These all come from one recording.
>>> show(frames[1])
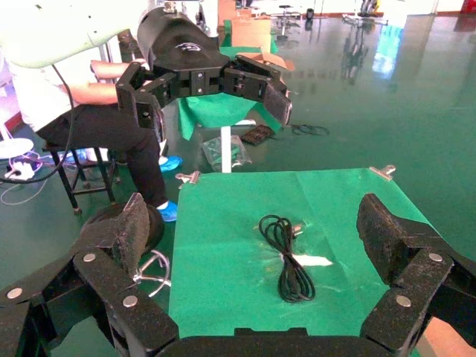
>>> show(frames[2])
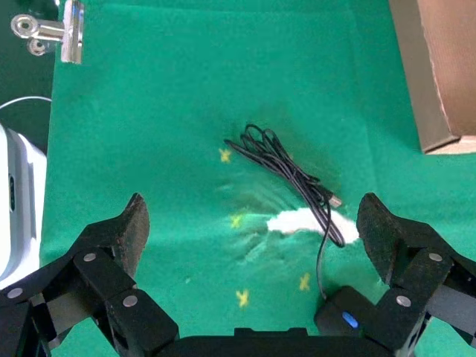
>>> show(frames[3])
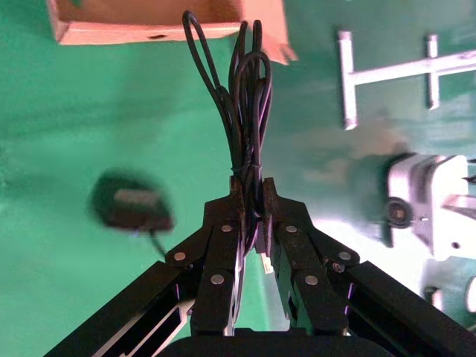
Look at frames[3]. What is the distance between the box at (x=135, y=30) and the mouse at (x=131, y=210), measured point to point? Roughly 0.18 metres
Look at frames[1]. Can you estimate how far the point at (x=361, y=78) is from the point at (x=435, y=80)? Roughly 0.79 metres
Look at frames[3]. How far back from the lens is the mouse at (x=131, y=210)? Roughly 0.34 metres
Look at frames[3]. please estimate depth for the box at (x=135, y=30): Roughly 0.28 metres
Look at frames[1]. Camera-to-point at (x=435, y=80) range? Roughly 3.61 metres
